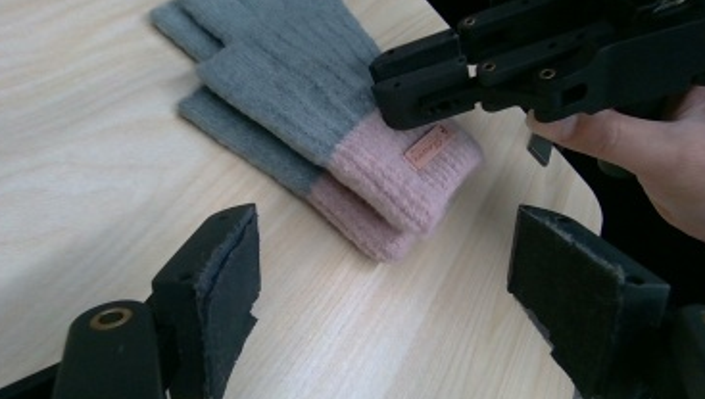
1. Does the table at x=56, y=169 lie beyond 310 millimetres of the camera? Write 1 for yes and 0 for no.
0
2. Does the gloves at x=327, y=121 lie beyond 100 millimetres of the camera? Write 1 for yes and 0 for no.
1
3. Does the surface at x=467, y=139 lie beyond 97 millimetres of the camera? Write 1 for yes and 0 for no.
1
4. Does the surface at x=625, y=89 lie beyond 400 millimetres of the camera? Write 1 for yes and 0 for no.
0
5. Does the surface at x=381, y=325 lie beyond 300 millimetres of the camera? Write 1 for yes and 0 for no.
0
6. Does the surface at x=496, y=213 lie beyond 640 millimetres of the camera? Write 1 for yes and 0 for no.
0
